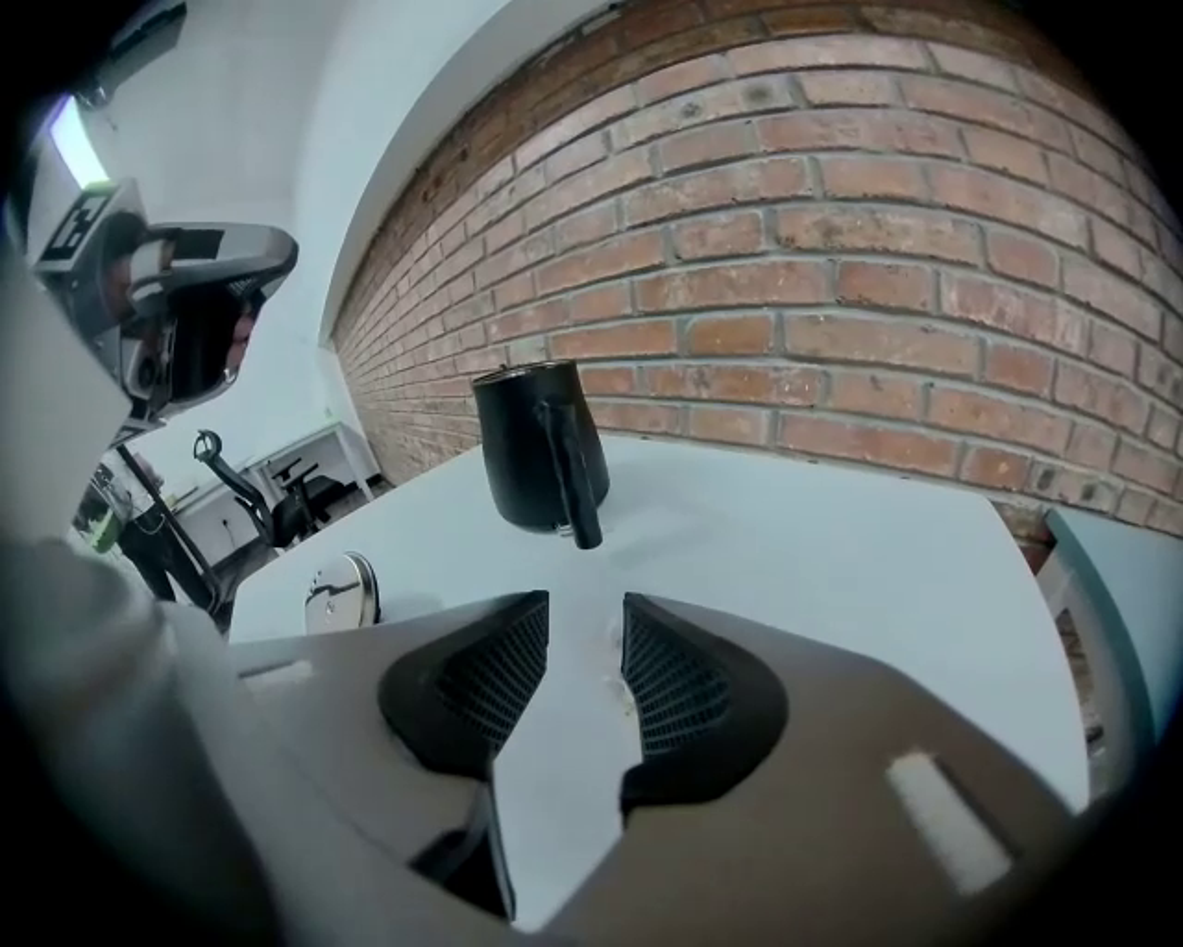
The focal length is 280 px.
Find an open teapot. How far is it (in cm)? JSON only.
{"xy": [538, 470], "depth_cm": 23.9}
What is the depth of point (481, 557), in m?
0.247
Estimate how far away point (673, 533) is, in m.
0.238
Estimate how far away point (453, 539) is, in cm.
27.7
